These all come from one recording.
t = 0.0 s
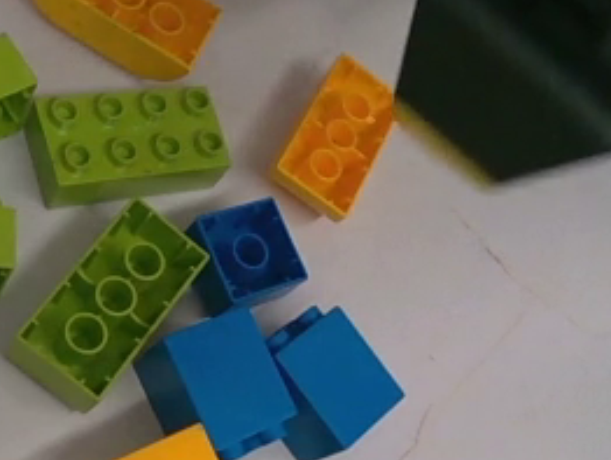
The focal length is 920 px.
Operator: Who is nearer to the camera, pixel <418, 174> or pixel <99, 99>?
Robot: pixel <99, 99>
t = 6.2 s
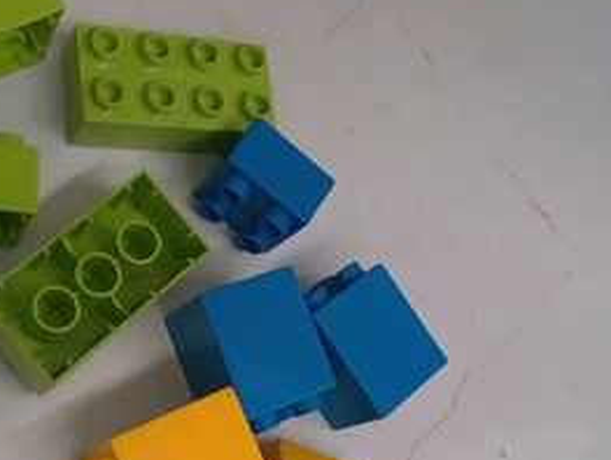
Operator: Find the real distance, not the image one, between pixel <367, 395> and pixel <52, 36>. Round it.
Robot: 14 centimeters
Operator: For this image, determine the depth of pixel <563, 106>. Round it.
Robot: 39 centimeters
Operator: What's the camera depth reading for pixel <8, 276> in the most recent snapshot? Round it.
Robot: 24 centimeters
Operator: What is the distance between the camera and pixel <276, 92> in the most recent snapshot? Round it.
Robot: 33 centimeters
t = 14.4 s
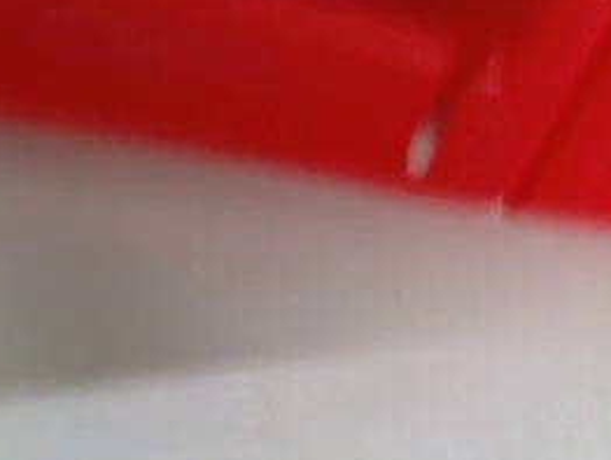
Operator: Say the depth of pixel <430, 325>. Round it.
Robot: 17 centimeters
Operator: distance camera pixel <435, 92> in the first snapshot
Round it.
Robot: 23 centimeters
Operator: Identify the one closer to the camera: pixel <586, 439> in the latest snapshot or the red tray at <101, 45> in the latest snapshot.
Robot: the red tray at <101, 45> in the latest snapshot
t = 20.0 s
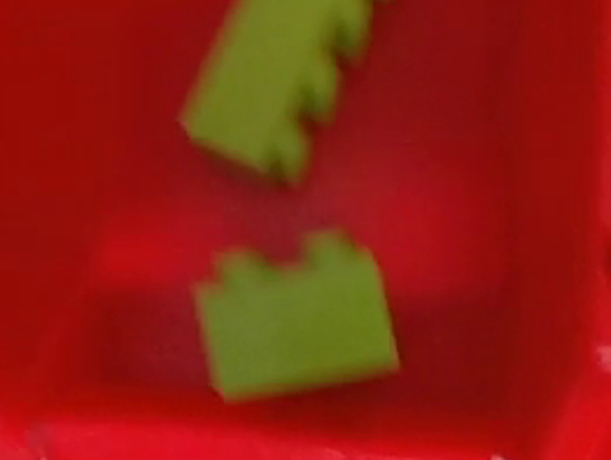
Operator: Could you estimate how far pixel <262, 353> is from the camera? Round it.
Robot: 16 centimeters
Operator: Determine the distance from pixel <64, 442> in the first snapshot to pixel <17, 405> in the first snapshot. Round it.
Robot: 2 centimeters
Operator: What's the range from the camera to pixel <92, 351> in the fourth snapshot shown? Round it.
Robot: 21 centimeters
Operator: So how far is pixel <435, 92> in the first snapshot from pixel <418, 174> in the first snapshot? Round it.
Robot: 16 centimeters
